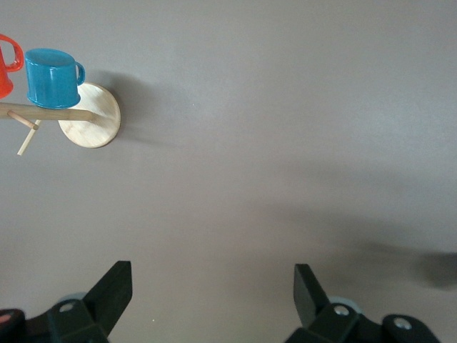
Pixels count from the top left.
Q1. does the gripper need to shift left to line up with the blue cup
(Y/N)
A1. Y

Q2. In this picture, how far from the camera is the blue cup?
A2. 41.3 centimetres

